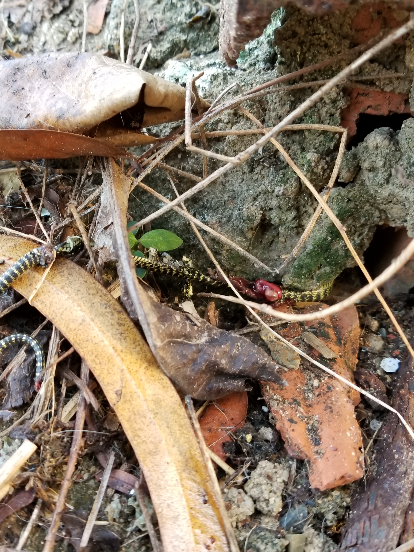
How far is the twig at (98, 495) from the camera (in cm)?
26.5
